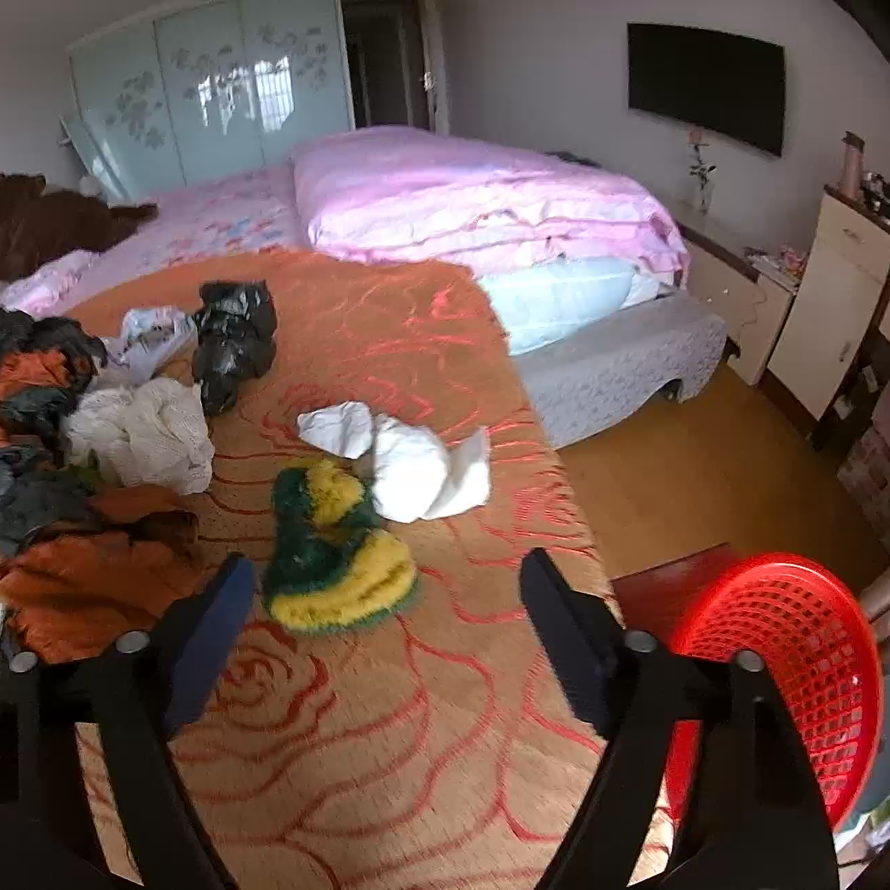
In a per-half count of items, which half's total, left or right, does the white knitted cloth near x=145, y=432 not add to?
right

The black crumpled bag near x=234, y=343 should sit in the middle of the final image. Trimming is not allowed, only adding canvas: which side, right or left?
left

